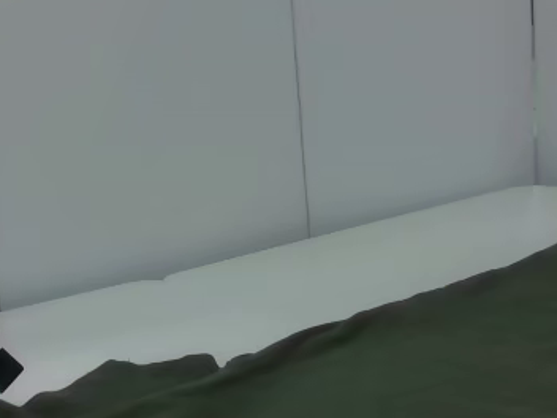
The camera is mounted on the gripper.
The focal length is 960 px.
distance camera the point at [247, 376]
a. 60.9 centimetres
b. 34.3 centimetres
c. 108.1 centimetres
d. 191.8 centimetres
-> a. 60.9 centimetres
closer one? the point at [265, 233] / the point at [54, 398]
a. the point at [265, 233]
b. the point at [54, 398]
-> b. the point at [54, 398]
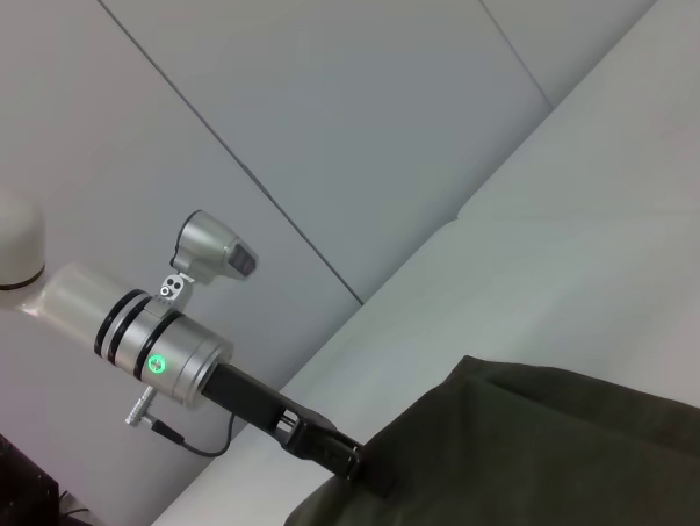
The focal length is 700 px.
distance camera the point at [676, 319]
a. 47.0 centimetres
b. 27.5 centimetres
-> a. 47.0 centimetres
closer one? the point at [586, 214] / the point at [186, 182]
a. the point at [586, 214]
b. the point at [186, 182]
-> a. the point at [586, 214]
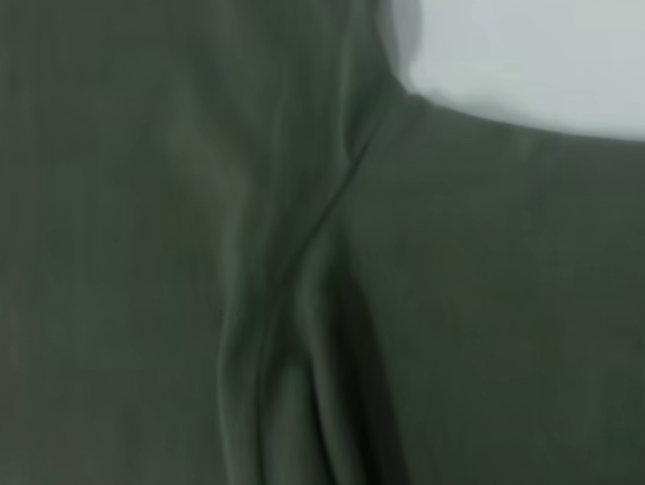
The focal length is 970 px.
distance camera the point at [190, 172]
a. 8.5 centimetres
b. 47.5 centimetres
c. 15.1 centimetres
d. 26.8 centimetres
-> d. 26.8 centimetres
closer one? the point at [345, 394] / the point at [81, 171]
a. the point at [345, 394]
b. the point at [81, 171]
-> a. the point at [345, 394]
